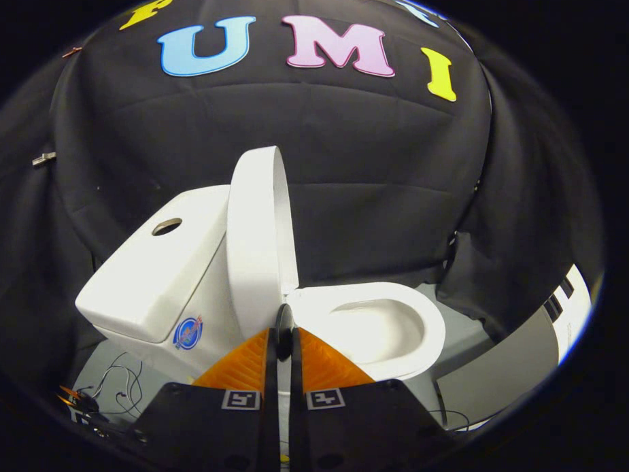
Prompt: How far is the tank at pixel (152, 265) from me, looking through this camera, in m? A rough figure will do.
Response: That's 0.18 meters.

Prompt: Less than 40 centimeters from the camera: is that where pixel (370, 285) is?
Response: No.

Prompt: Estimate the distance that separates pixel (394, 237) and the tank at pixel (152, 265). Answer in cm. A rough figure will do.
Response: About 92 centimeters apart.

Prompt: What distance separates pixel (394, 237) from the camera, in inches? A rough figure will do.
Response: It's 37 inches away.

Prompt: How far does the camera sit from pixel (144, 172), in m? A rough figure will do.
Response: Close to 0.54 meters.

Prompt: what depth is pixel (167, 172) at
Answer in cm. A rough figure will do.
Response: Approximately 56 centimeters.

